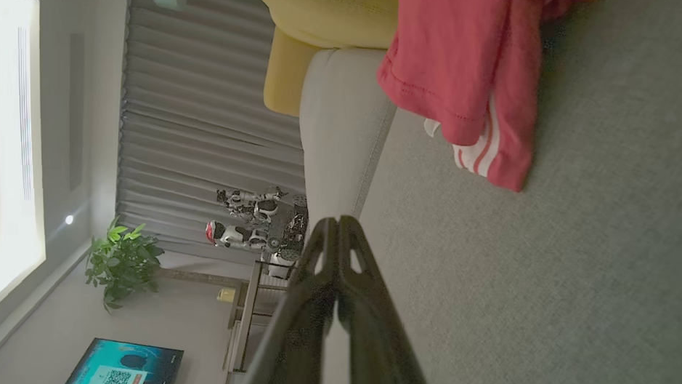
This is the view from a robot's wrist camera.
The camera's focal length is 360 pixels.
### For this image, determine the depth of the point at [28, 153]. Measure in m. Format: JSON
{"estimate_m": 2.764}

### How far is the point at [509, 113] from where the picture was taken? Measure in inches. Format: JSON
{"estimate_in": 7.3}

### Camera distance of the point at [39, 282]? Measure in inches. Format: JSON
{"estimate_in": 126.6}

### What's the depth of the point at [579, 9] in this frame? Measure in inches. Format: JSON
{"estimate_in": 7.1}

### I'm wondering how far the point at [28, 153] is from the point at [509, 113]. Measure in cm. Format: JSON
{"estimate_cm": 366.3}

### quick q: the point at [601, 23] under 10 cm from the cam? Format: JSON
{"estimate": false}

